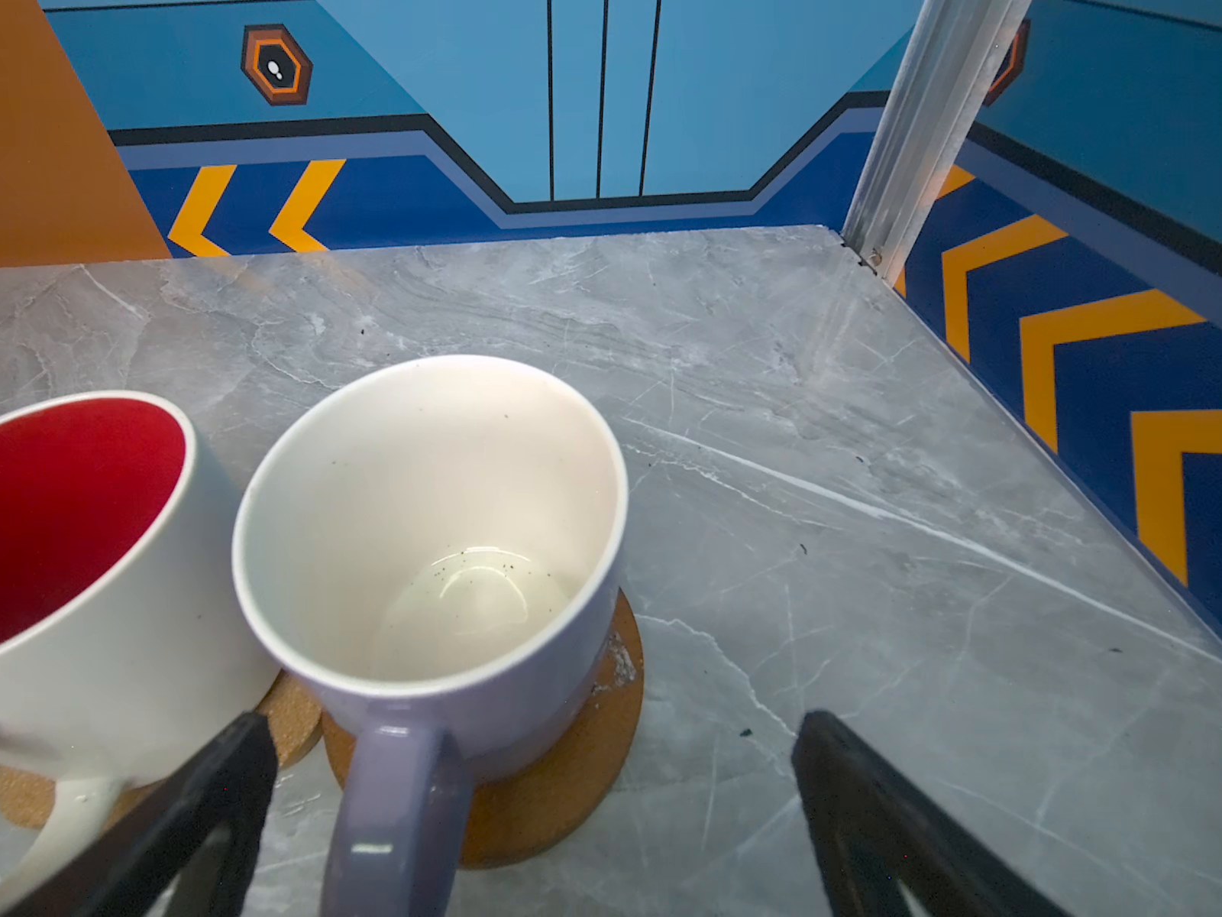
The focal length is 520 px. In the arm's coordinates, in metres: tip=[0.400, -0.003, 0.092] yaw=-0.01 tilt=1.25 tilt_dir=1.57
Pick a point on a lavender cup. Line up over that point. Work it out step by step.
Lavender cup: pixel (428, 516)
Where the gripper would land: (544, 828)
Error right in the picture ≈ -0.038 m
Error up in the picture ≈ 0.079 m
Picture right, in the arm's axes = (cos(yaw), sin(yaw)) = (cos(-0.01), sin(-0.01)) = (1.000, -0.010)
Picture up, in the arm's axes = (-sin(yaw), cos(yaw)) = (0.010, 1.000)
Move = error right * picture right + error up * picture up = -0.038 * (1.000, -0.010) + 0.079 * (0.010, 1.000) = (-0.037, 0.079) m
Goal = tip + move = (0.400, -0.003) + (-0.037, 0.079) = (0.363, 0.076) m
Length of the move = sqrt((-0.037)^2 + 0.079^2) = 0.087 m
Lined up before the move (within 0.02 m)? 0.087 >= 0.02, so no
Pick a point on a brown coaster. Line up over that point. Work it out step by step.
Brown coaster: pixel (564, 778)
Where the gripper would land: (544, 828)
Error right in the picture ≈ 0.006 m
Error up in the picture ≈ 0.012 m
Picture right, in the arm's axes = (cos(yaw), sin(yaw)) = (cos(-0.01), sin(-0.01)) = (1.000, -0.010)
Picture up, in the arm's axes = (-sin(yaw), cos(yaw)) = (0.010, 1.000)
Move = error right * picture right + error up * picture up = 0.006 * (1.000, -0.010) + 0.012 * (0.010, 1.000) = (0.006, 0.012) m
Goal = tip + move = (0.400, -0.003) + (0.006, 0.012) = (0.406, 0.009) m
Length of the move = sqrt(0.006^2 + 0.012^2) = 0.013 m
Lined up before the move (within 0.02 m)? 0.013 < 0.02, so yes
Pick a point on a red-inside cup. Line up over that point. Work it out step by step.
Red-inside cup: pixel (9, 555)
Where the gripper would land: (544, 828)
Error right in the picture ≈ -0.167 m
Error up in the picture ≈ 0.061 m
Picture right, in the arm's axes = (cos(yaw), sin(yaw)) = (cos(-0.01), sin(-0.01)) = (1.000, -0.010)
Picture up, in the arm's axes = (-sin(yaw), cos(yaw)) = (0.010, 1.000)
Move = error right * picture right + error up * picture up = -0.167 * (1.000, -0.010) + 0.061 * (0.010, 1.000) = (-0.166, 0.063) m
Goal = tip + move = (0.400, -0.003) + (-0.166, 0.063) = (0.234, 0.060) m
Length of the move = sqrt((-0.166)^2 + 0.063^2) = 0.178 m
Lined up before the move (within 0.02 m)? 0.178 >= 0.02, so no
